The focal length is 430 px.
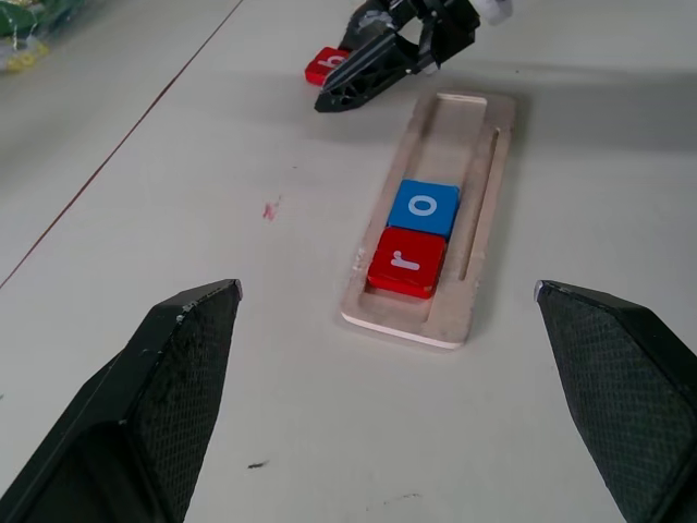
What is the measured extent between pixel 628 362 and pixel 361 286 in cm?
13.9

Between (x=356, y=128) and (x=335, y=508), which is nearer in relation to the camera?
(x=335, y=508)

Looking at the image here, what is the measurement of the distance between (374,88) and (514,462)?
0.22 metres

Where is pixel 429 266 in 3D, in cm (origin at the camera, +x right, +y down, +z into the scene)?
(3.8, 0.3, 20.1)

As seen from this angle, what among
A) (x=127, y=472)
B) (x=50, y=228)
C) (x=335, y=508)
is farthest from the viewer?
(x=50, y=228)

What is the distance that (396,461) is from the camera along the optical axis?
16.4cm

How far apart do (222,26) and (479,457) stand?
1.169 ft

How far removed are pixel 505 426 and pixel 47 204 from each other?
273mm

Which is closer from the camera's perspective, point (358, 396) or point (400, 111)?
point (358, 396)

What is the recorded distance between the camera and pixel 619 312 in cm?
7.7

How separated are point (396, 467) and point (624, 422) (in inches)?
4.34

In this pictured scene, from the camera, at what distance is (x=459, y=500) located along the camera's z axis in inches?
6.13

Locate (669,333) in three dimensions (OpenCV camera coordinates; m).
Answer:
(0.054, 0.012, 0.071)

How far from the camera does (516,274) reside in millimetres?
199

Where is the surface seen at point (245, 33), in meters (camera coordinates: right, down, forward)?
(-0.080, -0.178, 0.336)

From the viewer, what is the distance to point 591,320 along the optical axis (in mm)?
81

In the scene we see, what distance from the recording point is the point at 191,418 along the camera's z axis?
0.07 meters

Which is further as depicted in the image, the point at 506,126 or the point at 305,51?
the point at 305,51

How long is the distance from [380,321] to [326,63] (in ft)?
0.61

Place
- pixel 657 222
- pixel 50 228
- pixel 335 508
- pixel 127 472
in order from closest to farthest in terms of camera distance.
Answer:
pixel 127 472 → pixel 335 508 → pixel 657 222 → pixel 50 228

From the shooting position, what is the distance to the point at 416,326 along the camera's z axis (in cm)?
19.0

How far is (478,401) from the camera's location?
174 mm

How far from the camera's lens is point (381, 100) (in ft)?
0.88
